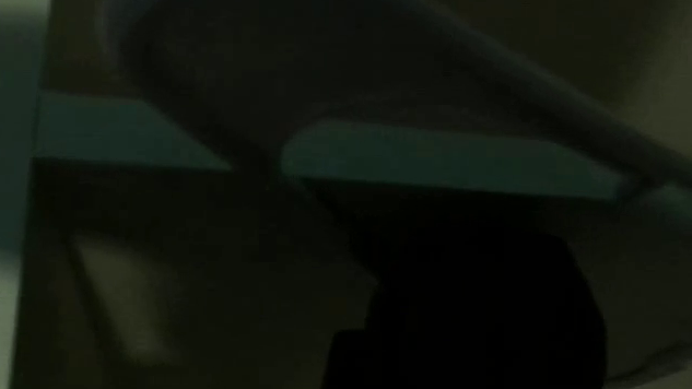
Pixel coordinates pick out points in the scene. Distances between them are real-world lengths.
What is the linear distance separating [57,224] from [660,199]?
0.123m

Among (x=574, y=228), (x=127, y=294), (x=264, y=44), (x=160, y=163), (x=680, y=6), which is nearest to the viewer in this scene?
(x=264, y=44)

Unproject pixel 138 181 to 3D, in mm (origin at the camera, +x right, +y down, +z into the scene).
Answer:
(-38, -2, 153)

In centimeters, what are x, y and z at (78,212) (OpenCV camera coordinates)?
(-5.4, 0.4, 16.9)

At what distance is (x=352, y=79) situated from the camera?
0.109 meters

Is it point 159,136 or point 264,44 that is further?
point 159,136

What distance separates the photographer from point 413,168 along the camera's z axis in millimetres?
156

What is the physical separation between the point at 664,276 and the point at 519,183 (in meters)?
0.079

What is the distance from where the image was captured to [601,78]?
47.4 cm

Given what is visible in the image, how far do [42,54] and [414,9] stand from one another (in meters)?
0.086

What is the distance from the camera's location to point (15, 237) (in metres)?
0.140

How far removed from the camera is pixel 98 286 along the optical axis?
21.5cm

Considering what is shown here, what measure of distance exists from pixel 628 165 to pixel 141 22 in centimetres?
8.5

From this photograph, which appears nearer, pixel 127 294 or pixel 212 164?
pixel 212 164

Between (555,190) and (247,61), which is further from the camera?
(555,190)

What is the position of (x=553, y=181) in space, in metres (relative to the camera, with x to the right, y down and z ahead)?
(0.042, -0.003, 0.160)

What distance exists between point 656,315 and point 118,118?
0.620 feet

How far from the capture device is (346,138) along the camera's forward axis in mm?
155

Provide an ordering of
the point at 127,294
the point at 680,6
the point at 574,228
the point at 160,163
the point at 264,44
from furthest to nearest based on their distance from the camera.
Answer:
the point at 680,6 → the point at 127,294 → the point at 574,228 → the point at 160,163 → the point at 264,44

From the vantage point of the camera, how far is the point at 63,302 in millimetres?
191

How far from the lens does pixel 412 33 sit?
0.098m

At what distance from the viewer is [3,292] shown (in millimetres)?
137

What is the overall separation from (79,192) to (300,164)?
43mm
